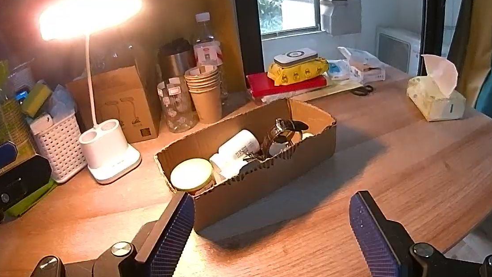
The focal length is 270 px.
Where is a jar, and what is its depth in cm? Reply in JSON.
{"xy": [192, 175], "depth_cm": 33.5}
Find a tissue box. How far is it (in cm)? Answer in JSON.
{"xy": [436, 100], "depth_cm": 47.1}
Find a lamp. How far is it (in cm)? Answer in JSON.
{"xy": [109, 151], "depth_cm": 45.8}
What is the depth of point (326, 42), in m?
2.375
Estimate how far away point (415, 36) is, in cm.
205.7
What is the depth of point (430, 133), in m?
0.461
